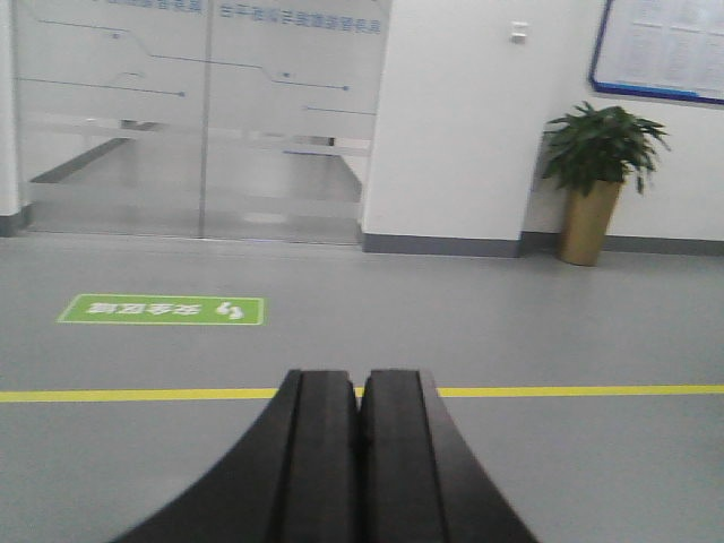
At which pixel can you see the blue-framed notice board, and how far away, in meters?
(662, 52), 3.5 meters
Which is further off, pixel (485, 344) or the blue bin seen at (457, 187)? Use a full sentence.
This photo doesn't show any blue bin.
